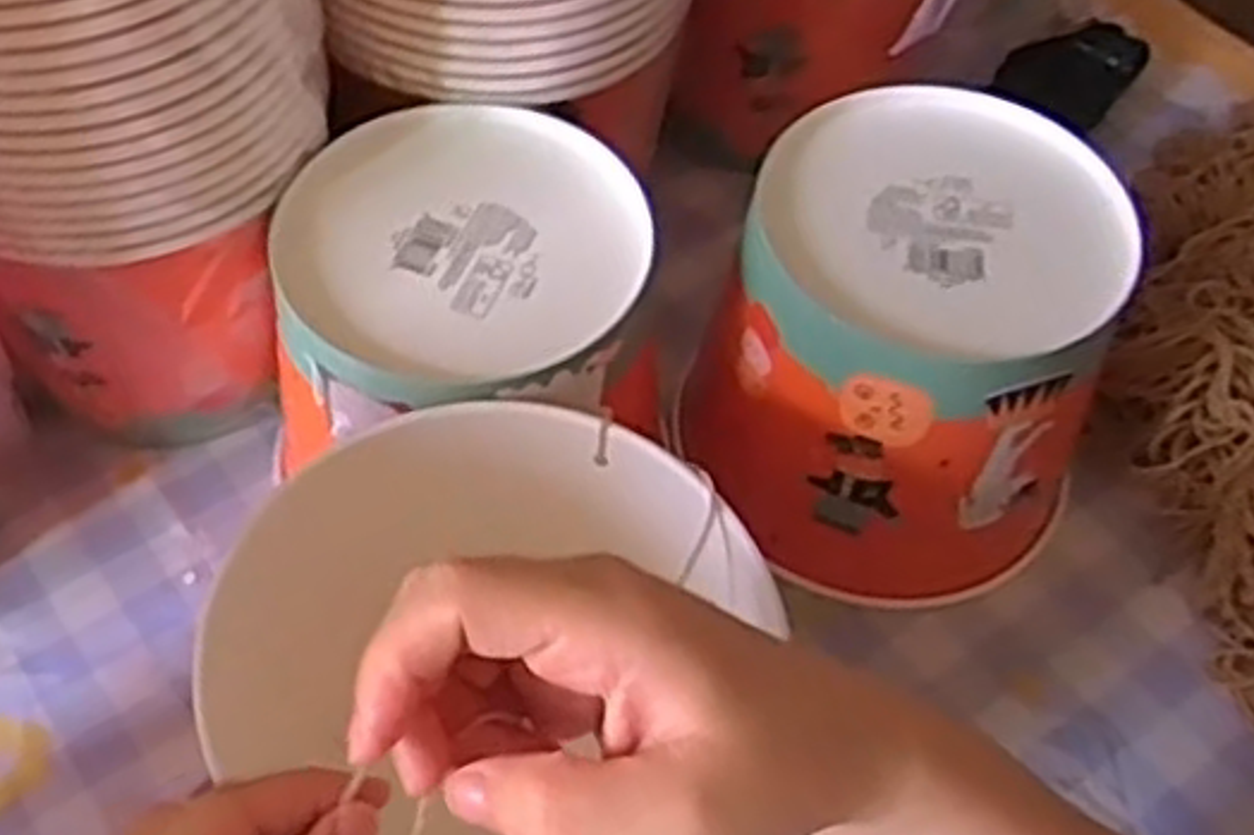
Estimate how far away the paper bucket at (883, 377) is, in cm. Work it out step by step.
Opposite edges: (995, 94), (818, 592)
Real size ≈ 20.0 cm
Apparent size = √((995 − 818)² + (592 − 94)²) = 529 px
Focal length ≈ 1370 px
Depth = focal length × real size ÷ apparent size = 1370 × 20.0 ÷ 529 = 51.8 cm
